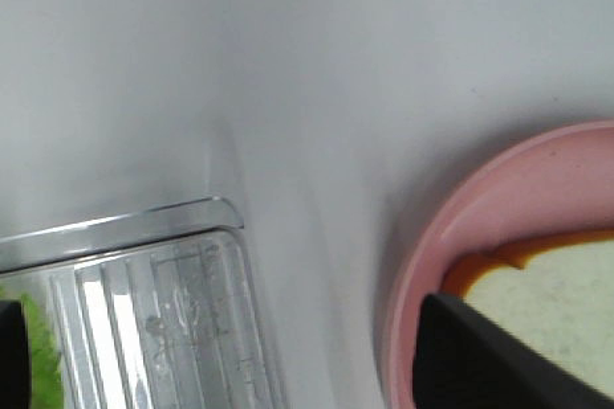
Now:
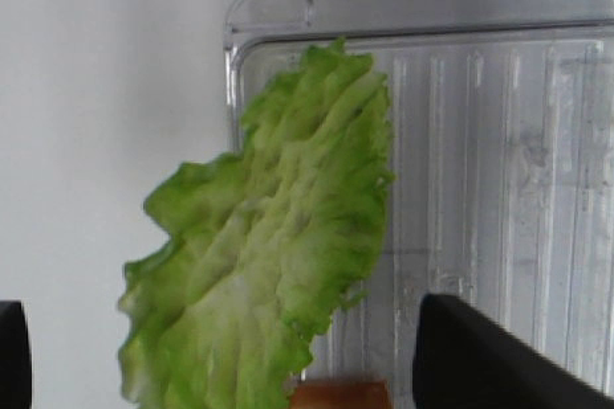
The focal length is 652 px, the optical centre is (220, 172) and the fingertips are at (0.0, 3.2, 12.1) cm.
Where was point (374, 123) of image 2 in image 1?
[29, 326]
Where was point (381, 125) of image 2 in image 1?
[35, 326]
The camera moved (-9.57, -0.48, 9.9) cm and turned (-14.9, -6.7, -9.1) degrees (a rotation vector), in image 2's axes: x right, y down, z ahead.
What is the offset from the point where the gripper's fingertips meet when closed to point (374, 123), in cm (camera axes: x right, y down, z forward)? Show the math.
In image 1: (29, 326)
Lens distortion: small
Corrected for the turn = (29, 326) rotated by (14.9, 6.7, 9.1) degrees = (105, 128)
Shift in x = 105 - 374 = -269 px
Pixels from centre = 105 - 220 = -115 px
Depth = (focal length * move right - pixels from centre * move ahead) / shift = (652 * (-9.57) - (-115) * 9.9) / (-269) = (-6239.64 - (-1138.5)) / (-269) = -5101.14 / (-269) = 19.0 cm
Right of the camera = (x - centre x) * depth / focal length = (374 - 220) * 19.0 / 652 = 4.5 cm
Down from the camera = (y - centre y) * depth / focal length = (123 - 172) * 19.0 / 652 = -1.4 cm
From the fingertips = (right, down, depth) - fingertips = (4.5, -1.4, 19.0) - (0.0, 3.2, 12.1) = (4.5, -4.6, 6.9) cm
Between the fingers? no
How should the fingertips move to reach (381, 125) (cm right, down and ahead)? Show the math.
In image 1: (35, 326)
Lens distortion: small
Corrected for the turn = (35, 326) rotated by (14.9, 6.7, 9.1) degrees = (110, 129)
Shift in x = 110 - 381 = -271 px
Pixels from centre = 110 - 220 = -110 px
Depth = (focal length * move right - pixels from centre * move ahead) / shift = (652 * (-9.57) - (-110) * 9.9) / (-271) = (-6239.64 - (-1089)) / (-271) = -5150.64 / (-271) = 19.0 cm
Right of the camera = (x - centre x) * depth / focal length = (381 - 220) * 19.0 / 652 = 4.7 cm
Down from the camera = (y - centre y) * depth / focal length = (125 - 172) * 19.0 / 652 = -1.4 cm
From the fingertips = (right, down, depth) - fingertips = (4.7, -1.4, 19.0) - (0.0, 3.2, 12.1) = (4.7, -4.6, 6.9) cm
Between the fingers? no
